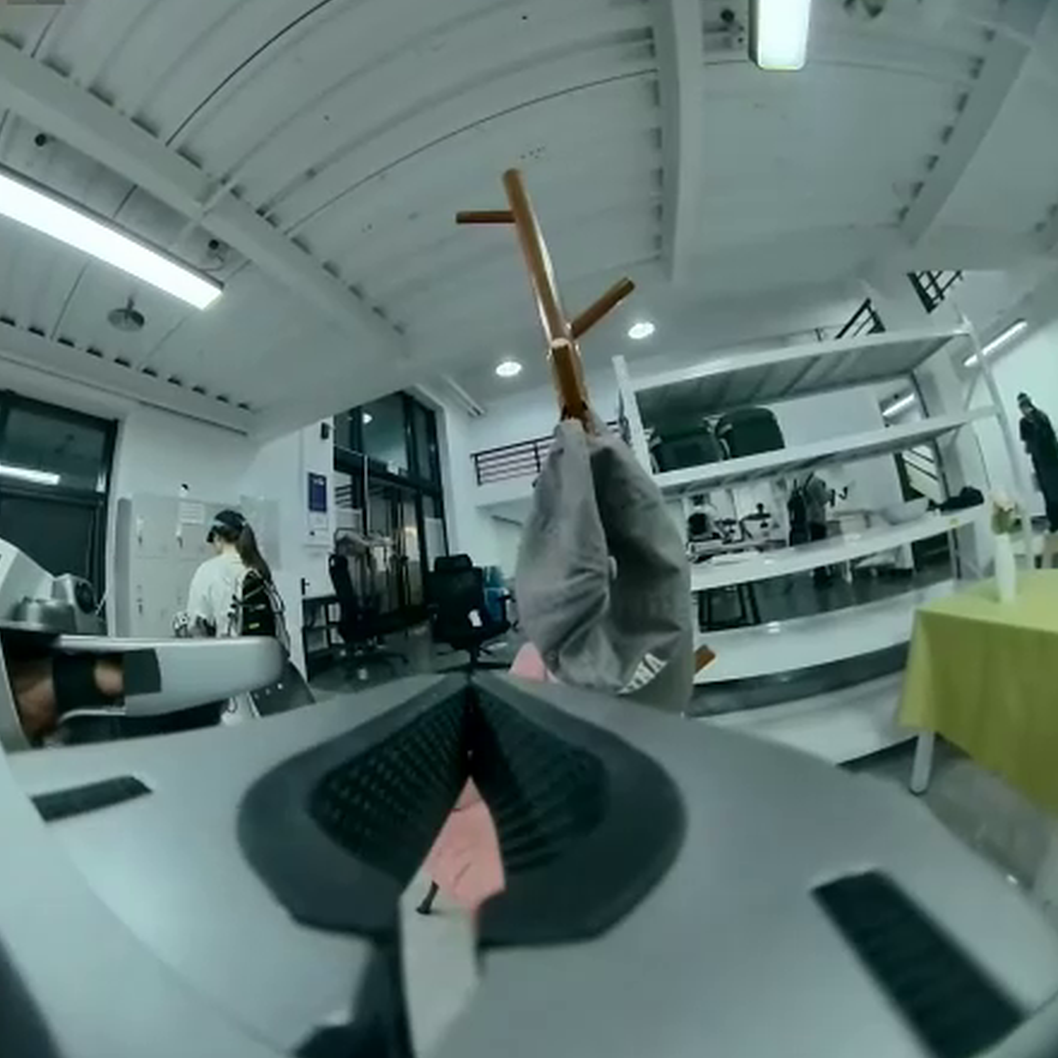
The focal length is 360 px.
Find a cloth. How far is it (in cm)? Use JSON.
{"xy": [600, 555], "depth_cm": 22.5}
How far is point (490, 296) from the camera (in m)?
2.065
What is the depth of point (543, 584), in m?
0.245
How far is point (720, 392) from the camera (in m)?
1.466
